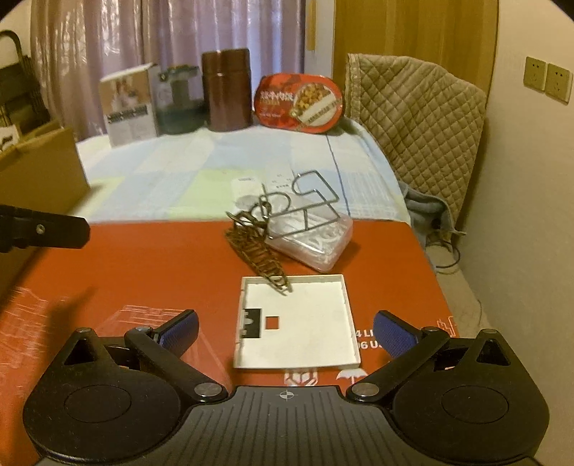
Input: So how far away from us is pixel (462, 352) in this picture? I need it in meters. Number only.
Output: 0.073
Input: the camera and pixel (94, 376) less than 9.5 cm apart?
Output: Yes.
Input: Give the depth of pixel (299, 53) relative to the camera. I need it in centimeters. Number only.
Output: 113.1
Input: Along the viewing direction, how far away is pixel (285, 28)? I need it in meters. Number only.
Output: 1.057
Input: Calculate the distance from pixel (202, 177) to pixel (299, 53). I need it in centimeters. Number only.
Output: 117.9
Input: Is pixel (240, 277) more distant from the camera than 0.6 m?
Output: No.
